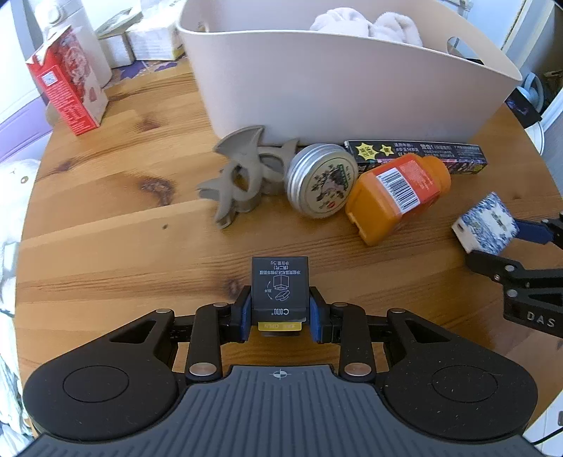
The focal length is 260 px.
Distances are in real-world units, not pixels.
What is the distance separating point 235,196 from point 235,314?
0.090 metres

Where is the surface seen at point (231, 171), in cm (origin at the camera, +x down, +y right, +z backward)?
(-4.3, -3.6, -17.6)

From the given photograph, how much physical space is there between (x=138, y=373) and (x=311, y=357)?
0.126 metres

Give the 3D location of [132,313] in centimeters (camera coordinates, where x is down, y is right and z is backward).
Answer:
(5.2, -9.8, -14.3)

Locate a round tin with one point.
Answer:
(322, 179)

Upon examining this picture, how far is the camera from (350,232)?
18.9cm

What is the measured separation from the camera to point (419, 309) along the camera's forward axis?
16.8 centimetres

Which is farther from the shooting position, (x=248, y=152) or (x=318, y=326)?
(x=248, y=152)

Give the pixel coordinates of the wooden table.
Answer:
(105, 218)

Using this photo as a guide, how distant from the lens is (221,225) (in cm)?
18.2

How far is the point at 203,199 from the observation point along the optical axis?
0.630 feet

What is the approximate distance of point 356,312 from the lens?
0.315 feet

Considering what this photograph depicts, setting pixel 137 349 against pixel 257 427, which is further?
pixel 137 349

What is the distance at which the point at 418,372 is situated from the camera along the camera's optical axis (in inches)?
2.10

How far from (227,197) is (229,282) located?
0.188 feet

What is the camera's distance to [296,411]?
4.6 cm

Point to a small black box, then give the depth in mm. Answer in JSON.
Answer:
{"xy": [280, 285], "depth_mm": 129}

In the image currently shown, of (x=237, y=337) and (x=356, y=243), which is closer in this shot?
(x=237, y=337)

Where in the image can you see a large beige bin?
(334, 88)

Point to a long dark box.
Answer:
(422, 154)

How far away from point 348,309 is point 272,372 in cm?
4.7

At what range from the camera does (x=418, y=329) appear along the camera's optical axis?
8.1cm

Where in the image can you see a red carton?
[67,81]
